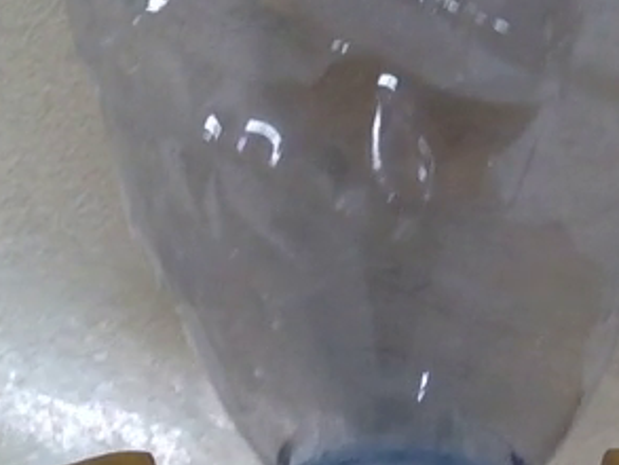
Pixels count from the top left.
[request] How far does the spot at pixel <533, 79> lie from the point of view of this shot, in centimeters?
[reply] 10.9 centimeters
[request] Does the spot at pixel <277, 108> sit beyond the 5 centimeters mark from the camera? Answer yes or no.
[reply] Yes
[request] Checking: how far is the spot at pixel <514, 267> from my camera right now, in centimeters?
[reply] 11.6 centimeters
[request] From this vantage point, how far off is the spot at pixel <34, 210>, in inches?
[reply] 4.7 inches
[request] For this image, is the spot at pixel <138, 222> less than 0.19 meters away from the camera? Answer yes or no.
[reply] Yes
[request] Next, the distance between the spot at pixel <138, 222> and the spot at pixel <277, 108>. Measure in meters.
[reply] 0.025 meters
